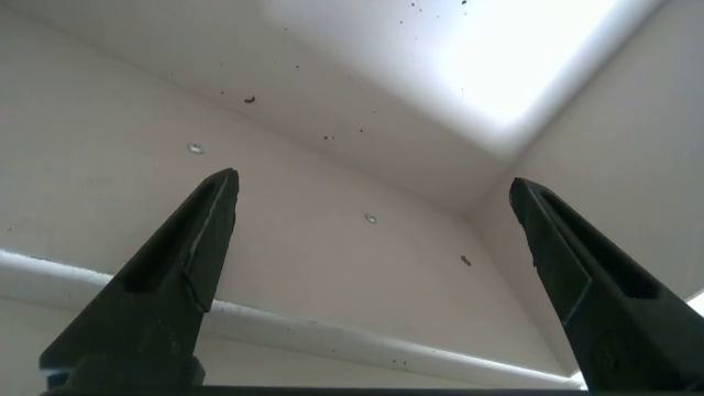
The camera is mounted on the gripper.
Let me know the depth of the surface at (33, 165).
A) 104 mm B) 327 mm C) 578 mm D) 185 mm
-> A) 104 mm
Let me know the depth of the surface at (374, 30).
A) 338 mm B) 197 mm
-> B) 197 mm
Let me know the depth of the surface at (218, 111).
A) 365 mm B) 696 mm C) 1326 mm D) 192 mm
-> D) 192 mm
Let me know the depth of the surface at (35, 284).
A) 90 mm B) 145 mm
-> A) 90 mm
Let me know the depth of the surface at (580, 76).
A) 229 mm B) 112 mm C) 470 mm D) 55 mm
-> A) 229 mm
Let me know the depth of the surface at (224, 35).
A) 305 mm B) 110 mm C) 508 mm D) 183 mm
-> D) 183 mm
Tell me the distance between the camera and the surface at (339, 103).
A) 215 mm B) 343 mm
-> A) 215 mm
How far does the surface at (339, 103) sit from the surface at (218, 111)?
A) 26 mm B) 42 mm C) 16 mm D) 69 mm
-> D) 69 mm
